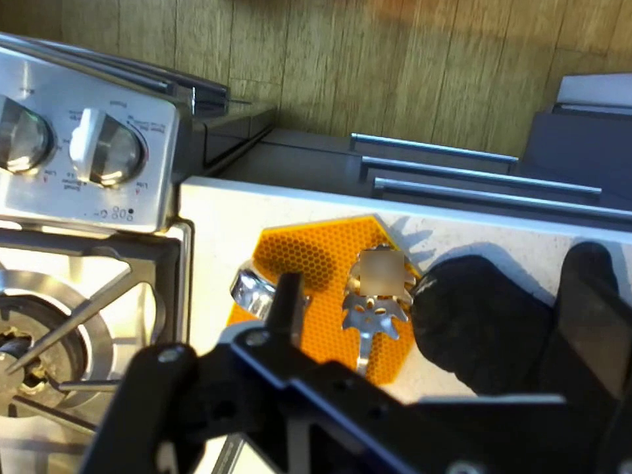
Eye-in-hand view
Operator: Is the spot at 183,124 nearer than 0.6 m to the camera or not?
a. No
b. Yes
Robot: b
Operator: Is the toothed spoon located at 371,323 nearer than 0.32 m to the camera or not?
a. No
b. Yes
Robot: a
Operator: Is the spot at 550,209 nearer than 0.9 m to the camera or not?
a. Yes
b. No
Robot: a
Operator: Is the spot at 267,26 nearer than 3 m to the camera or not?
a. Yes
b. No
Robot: a
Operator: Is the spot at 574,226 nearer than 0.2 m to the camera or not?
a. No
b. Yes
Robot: a
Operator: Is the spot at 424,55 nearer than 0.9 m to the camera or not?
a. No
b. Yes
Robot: a
